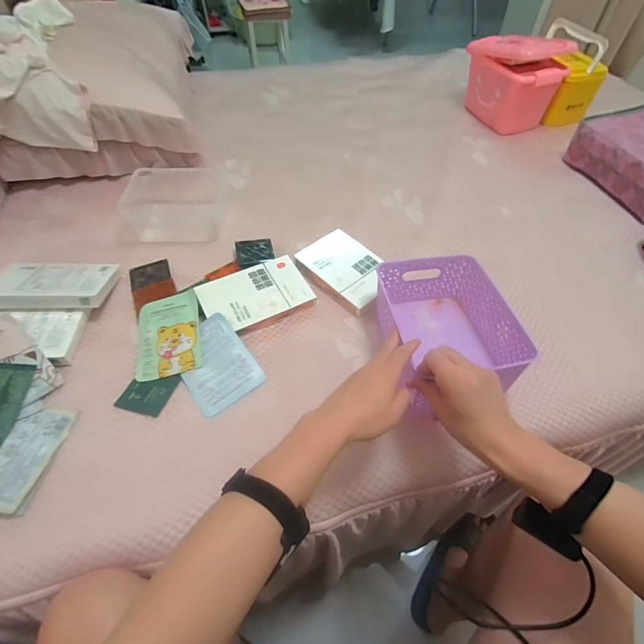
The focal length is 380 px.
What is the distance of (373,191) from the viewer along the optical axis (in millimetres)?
942

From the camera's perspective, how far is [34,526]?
0.512 meters

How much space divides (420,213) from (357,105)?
22.08 inches

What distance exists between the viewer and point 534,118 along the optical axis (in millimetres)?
1078

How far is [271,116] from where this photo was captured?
1.182 m

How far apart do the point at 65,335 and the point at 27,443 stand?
0.178 meters

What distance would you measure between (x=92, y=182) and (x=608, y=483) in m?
1.185

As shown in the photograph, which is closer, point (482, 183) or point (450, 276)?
point (450, 276)

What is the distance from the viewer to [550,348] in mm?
645

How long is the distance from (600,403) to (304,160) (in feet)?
2.856

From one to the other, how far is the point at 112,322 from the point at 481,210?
2.708 ft

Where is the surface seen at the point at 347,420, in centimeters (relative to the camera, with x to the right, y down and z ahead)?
(3.0, 10.8, 41.9)

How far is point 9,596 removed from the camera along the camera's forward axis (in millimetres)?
479

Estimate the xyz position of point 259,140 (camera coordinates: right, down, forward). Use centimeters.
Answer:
(-17.2, -51.5, 109.6)

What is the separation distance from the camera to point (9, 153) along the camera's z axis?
2.953 feet

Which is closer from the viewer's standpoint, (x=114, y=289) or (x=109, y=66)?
(x=114, y=289)

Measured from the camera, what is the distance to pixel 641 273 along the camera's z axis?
2.514 ft

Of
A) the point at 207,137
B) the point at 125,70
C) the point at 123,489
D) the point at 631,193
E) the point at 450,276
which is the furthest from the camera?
the point at 207,137

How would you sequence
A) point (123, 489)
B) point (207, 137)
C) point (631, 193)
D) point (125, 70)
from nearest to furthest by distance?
point (123, 489)
point (631, 193)
point (125, 70)
point (207, 137)

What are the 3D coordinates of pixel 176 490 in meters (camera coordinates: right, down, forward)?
(-0.191, 0.224, 0.527)

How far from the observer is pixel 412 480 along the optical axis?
54.1cm

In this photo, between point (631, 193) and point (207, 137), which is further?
point (207, 137)

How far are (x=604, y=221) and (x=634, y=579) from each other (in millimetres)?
821
